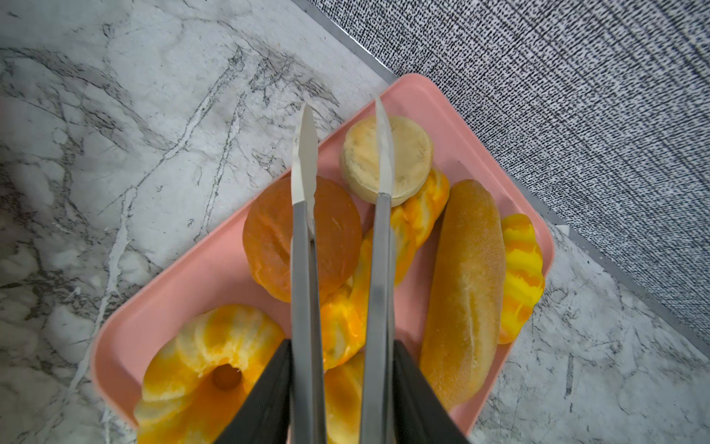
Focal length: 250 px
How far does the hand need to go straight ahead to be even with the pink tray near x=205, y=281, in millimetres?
88 mm
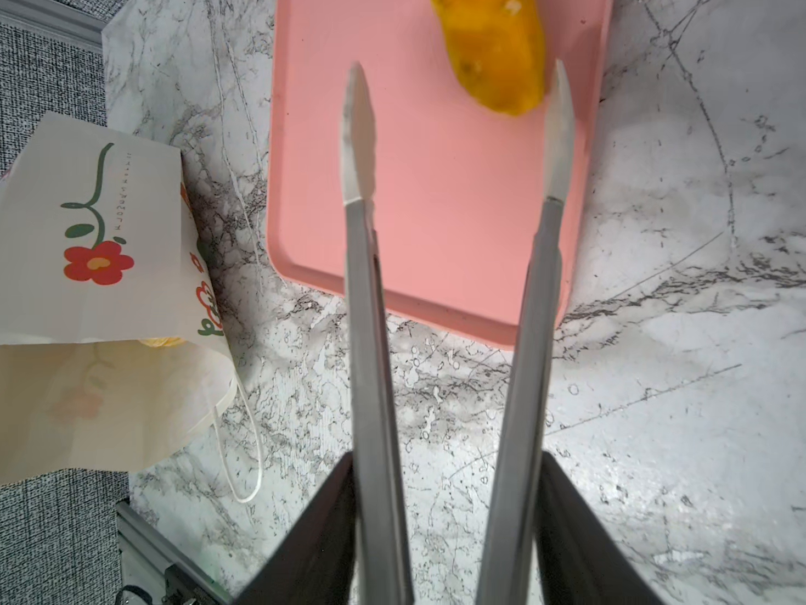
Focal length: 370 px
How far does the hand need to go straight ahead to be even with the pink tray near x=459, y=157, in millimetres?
172 mm
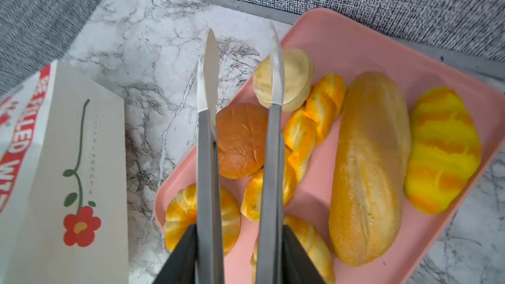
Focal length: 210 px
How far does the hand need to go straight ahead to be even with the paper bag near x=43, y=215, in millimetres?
80 mm
